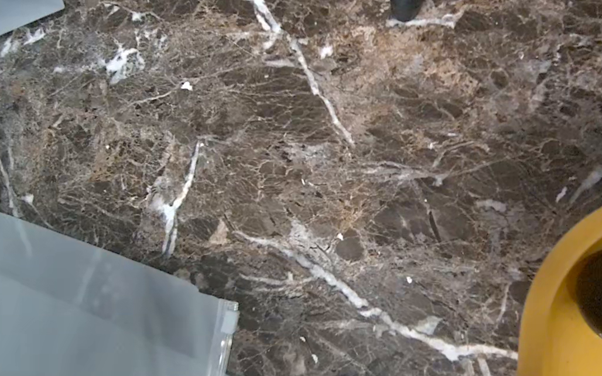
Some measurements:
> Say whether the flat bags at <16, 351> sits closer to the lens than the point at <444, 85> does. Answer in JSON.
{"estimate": false}
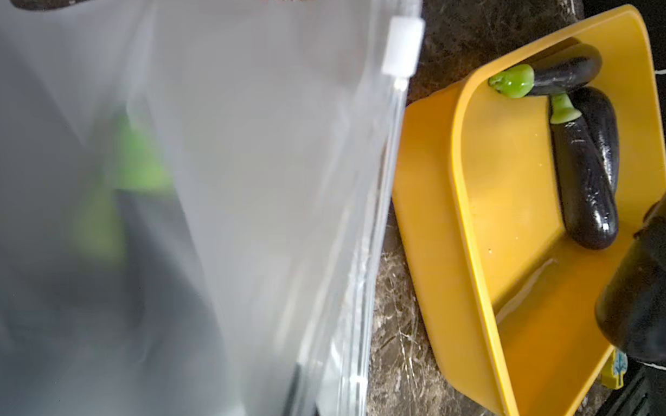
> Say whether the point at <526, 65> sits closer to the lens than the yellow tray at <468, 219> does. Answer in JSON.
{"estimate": false}
